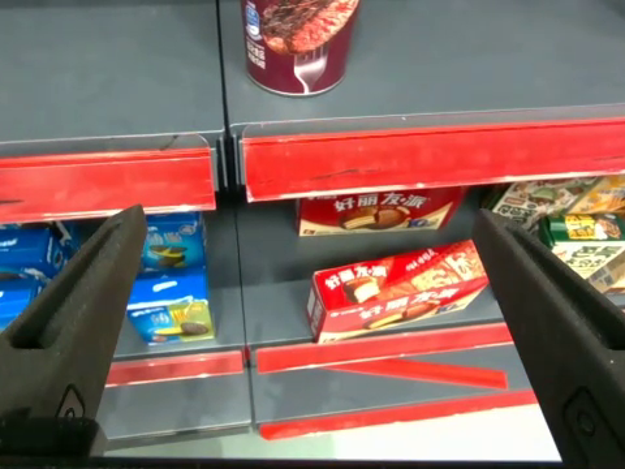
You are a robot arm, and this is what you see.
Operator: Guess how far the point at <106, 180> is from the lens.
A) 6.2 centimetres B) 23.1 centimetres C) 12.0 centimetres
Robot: B
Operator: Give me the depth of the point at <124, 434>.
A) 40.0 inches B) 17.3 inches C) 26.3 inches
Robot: C
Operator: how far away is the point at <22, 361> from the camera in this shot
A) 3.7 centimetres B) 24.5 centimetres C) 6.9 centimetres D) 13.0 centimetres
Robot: C
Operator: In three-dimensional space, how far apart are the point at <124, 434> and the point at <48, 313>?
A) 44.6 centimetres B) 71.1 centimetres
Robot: B
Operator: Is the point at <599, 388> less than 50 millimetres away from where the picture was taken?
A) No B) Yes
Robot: A
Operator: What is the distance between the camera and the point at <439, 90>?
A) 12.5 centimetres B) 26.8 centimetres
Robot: B
